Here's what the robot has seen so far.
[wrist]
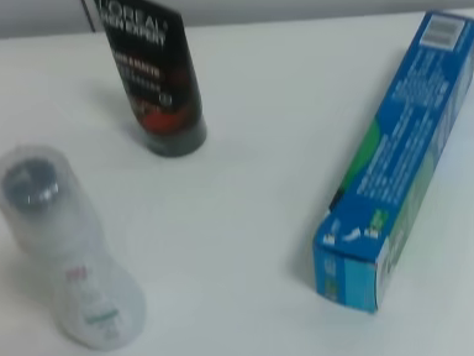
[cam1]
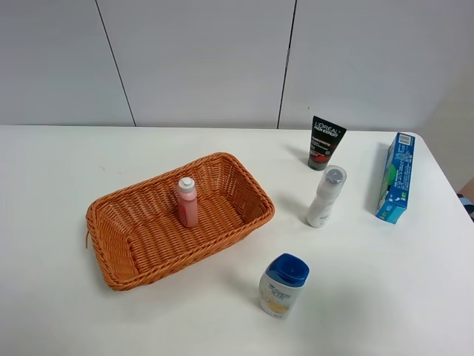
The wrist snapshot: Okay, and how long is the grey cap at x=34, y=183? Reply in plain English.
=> In real life, the grey cap at x=34, y=183 is about 0.05m long.
